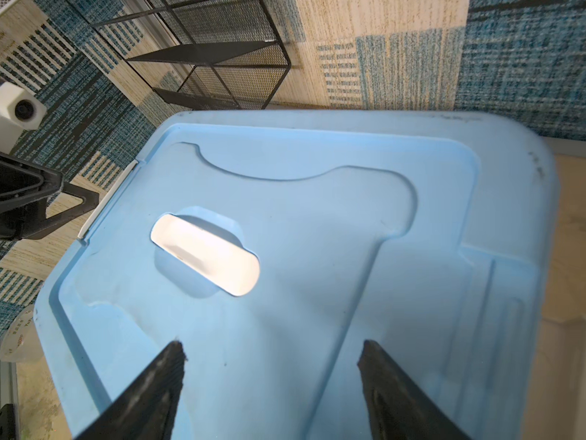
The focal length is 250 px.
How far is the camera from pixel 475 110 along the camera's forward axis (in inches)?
13.28

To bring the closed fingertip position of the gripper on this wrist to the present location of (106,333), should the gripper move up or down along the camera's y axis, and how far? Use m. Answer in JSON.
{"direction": "down", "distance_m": 0.025}

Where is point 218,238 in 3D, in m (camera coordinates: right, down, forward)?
(-0.048, 0.011, 0.154)

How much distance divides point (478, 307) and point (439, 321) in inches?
0.54

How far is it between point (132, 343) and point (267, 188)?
0.416ft

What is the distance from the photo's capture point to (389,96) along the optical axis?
1.281 ft

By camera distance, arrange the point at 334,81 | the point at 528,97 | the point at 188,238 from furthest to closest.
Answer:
the point at 334,81
the point at 528,97
the point at 188,238

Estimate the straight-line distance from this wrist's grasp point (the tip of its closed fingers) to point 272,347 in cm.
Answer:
2.1

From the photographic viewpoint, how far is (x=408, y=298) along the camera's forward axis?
0.105 meters

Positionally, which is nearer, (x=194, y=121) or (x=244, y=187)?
(x=244, y=187)

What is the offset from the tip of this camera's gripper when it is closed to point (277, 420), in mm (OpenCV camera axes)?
(3, 27, 7)

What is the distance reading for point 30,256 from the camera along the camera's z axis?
540 millimetres

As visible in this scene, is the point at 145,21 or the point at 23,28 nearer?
the point at 23,28

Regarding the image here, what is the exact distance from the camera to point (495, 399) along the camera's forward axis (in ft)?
0.278

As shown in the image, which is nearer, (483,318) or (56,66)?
(483,318)

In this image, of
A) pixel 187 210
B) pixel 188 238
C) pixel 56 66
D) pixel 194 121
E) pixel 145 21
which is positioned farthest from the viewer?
pixel 145 21

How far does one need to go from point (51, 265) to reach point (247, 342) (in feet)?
2.455

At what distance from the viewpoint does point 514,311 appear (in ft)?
0.306

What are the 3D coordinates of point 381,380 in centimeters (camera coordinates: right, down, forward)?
(2.7, 4.7, 8.1)

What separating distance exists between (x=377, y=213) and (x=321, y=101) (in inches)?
16.04

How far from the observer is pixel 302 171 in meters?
0.160

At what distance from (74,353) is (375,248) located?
0.683 ft

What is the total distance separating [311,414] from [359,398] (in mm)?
20

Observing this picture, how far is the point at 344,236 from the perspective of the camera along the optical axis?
128 millimetres

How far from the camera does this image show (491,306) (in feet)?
0.313

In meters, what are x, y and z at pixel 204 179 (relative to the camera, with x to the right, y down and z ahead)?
(-0.073, -0.031, 0.198)

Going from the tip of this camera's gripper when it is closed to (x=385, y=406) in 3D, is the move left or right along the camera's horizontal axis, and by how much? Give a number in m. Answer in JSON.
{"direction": "right", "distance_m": 0.038}
